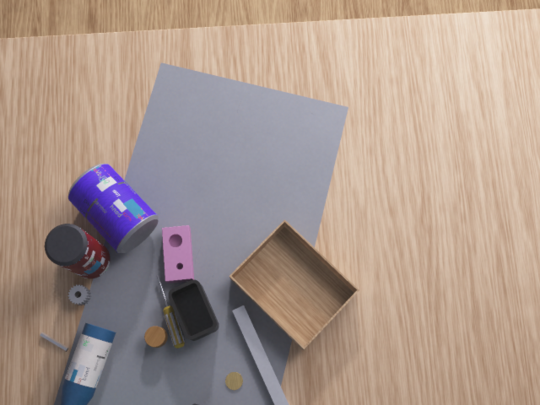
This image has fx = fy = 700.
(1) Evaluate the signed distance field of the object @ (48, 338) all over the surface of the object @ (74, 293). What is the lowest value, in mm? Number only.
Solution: 55
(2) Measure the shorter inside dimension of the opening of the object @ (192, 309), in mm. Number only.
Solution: 37
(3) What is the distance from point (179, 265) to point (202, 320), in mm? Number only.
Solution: 83
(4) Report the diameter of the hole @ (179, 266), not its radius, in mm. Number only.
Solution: 9
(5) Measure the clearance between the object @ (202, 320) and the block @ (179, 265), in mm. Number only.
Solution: 4
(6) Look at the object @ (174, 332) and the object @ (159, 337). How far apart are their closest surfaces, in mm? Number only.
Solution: 4
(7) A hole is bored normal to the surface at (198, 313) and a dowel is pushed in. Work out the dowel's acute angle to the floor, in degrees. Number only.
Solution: 90
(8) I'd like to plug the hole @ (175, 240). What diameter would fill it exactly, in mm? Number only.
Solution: 19
